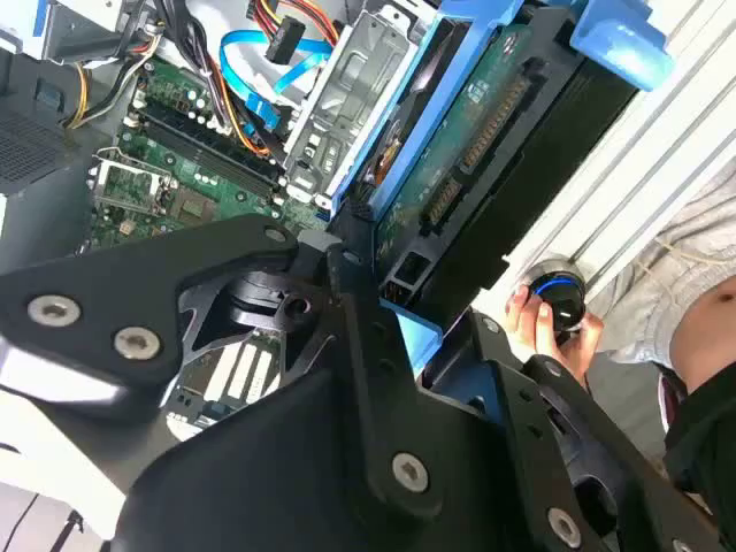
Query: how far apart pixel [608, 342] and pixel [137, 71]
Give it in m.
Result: 0.823
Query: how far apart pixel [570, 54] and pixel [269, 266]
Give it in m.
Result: 0.080
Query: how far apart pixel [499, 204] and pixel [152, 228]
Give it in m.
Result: 0.460
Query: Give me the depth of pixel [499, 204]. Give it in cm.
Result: 10.9
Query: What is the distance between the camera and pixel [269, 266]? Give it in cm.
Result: 10.7
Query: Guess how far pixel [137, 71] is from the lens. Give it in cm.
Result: 40.3
